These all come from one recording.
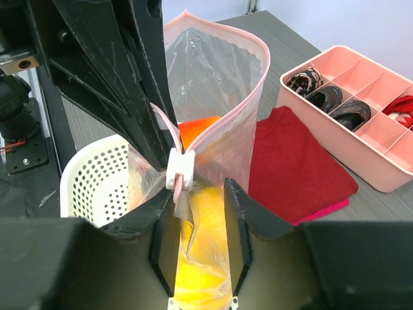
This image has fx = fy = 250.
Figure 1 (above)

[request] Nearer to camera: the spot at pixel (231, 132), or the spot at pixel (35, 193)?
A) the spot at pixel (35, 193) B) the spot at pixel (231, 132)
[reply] B)
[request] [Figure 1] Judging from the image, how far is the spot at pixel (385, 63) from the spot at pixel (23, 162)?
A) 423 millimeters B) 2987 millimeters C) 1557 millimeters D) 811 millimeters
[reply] D)
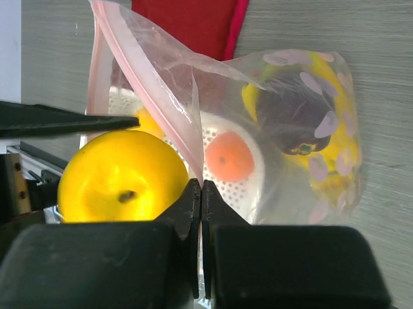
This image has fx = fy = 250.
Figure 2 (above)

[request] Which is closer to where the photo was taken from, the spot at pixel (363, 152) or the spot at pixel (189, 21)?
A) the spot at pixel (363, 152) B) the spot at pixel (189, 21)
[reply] A)
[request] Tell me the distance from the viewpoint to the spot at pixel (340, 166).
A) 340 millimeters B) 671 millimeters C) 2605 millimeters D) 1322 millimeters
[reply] A)
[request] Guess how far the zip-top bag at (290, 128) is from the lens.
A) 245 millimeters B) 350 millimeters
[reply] B)
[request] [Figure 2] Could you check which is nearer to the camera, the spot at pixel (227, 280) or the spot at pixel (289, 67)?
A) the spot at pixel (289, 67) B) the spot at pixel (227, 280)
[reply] B)
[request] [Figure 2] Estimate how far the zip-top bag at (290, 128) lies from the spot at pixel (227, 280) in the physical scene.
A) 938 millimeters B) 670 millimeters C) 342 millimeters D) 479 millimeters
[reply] C)
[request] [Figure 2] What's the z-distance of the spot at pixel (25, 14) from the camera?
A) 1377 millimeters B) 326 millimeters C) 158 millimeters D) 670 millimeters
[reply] D)
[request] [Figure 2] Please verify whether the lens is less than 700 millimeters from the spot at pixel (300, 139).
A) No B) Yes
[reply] B)
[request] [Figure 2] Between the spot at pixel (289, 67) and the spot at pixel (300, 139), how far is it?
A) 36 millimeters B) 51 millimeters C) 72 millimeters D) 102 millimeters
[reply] D)
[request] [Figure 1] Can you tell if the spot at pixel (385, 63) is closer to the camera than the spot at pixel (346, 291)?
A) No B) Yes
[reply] A)
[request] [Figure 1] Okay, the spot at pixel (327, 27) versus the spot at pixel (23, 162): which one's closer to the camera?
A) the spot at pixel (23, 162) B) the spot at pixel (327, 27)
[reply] A)
